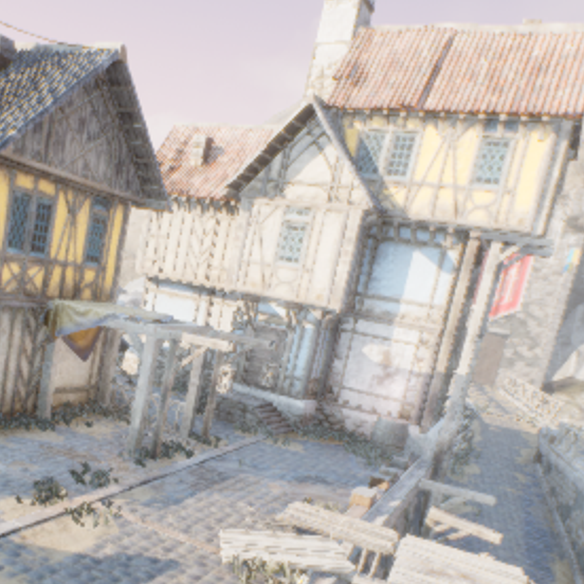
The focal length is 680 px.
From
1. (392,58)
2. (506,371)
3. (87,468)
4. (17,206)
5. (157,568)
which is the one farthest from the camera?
(506,371)

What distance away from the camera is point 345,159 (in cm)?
2133

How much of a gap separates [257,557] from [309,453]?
9.02m

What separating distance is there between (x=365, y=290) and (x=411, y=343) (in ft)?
7.16

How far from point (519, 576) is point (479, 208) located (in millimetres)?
11667

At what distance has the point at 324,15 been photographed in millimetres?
24911

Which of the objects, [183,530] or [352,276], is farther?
[352,276]

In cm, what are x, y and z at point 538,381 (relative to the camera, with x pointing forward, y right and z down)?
(5453, 1749, 709)

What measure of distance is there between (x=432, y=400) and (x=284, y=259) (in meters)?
6.27

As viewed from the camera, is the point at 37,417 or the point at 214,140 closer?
the point at 37,417

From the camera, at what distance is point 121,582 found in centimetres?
848

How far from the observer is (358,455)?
20.2 m

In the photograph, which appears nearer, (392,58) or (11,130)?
(11,130)

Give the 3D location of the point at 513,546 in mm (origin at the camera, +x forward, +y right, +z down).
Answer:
(23189, 7054, 8463)

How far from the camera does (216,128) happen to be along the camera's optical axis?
27.4 metres

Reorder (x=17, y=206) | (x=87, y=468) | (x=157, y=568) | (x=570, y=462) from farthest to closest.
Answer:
(x=570, y=462)
(x=17, y=206)
(x=87, y=468)
(x=157, y=568)

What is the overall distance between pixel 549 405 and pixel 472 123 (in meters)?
22.4

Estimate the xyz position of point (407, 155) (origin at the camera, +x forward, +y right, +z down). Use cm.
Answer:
(2191, 309, -379)

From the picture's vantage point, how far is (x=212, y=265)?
2470 cm

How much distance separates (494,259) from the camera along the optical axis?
21356 millimetres

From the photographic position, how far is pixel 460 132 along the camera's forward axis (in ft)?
70.3

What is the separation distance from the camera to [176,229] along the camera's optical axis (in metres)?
25.4

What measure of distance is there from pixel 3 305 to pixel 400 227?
1261 cm
